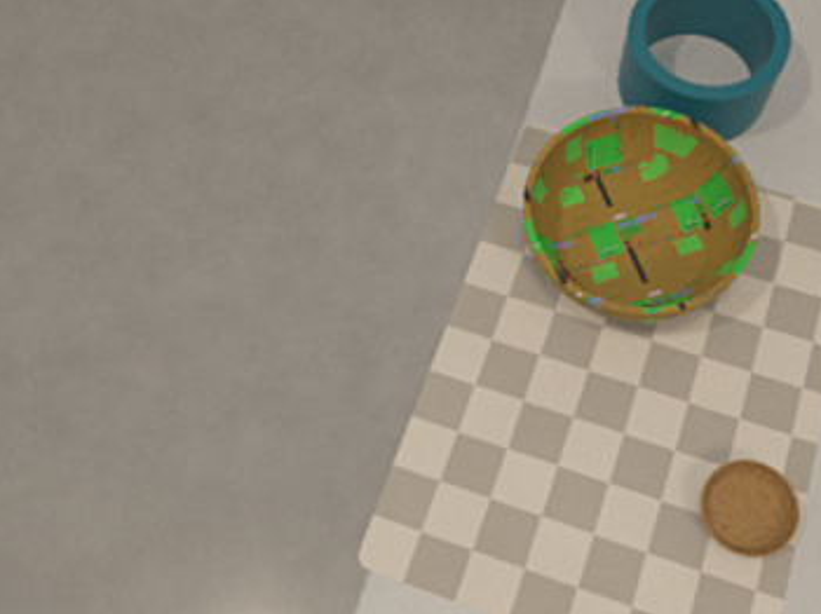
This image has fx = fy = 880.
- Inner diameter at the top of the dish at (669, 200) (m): 0.12
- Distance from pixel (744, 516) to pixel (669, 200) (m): 0.19
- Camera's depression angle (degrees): 67
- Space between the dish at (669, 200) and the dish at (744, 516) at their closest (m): 0.08
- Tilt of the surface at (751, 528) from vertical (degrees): 90
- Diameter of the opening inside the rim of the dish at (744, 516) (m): 0.05
